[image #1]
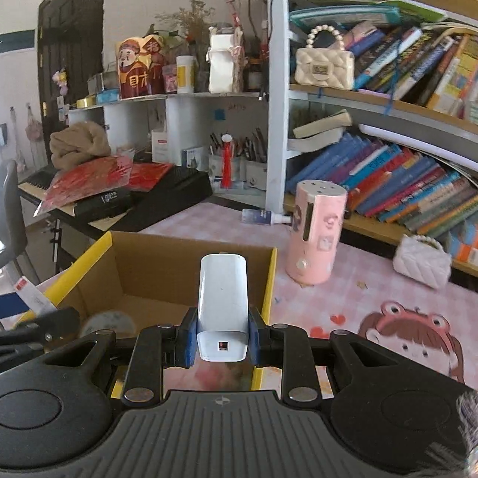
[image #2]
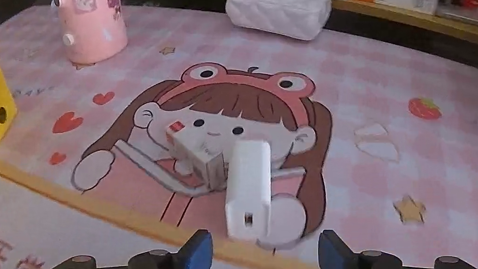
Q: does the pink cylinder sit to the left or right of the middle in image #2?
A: Left
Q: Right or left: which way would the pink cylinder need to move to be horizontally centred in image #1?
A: Left
